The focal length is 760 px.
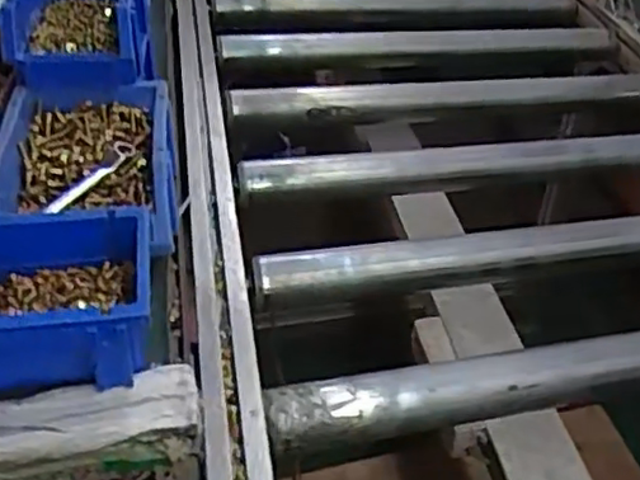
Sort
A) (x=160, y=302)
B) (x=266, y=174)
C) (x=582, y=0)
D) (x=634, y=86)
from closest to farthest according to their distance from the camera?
(x=160, y=302) < (x=266, y=174) < (x=634, y=86) < (x=582, y=0)

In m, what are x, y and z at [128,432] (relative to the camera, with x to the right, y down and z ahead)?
(-0.113, 0.116, 0.497)

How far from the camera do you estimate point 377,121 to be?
939 millimetres

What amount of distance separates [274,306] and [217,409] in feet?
2.969

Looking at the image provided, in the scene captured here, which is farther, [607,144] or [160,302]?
[607,144]

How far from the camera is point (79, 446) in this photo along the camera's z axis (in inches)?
19.40

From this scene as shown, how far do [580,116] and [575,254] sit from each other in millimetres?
353

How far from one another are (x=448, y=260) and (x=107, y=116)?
1.063 ft

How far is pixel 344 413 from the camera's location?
1.852 ft

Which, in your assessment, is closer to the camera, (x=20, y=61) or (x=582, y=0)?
(x=20, y=61)

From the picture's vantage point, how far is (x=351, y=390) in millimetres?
570

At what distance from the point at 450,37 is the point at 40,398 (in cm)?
75.2

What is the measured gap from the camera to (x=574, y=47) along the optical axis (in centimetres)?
109.1

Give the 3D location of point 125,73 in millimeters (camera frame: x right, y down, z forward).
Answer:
(-162, -144, 672)

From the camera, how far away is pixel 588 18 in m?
1.150

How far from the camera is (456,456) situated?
0.830m

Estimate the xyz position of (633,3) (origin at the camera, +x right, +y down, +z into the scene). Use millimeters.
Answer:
(499, -379, 1131)

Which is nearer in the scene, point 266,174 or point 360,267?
point 360,267

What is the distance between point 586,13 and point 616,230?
0.570 meters

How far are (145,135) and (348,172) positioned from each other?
0.753 feet

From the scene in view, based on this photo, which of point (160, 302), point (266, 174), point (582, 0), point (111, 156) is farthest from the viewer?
point (582, 0)

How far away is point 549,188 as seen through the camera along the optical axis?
0.954 m

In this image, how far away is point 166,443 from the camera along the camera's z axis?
49.5 centimetres
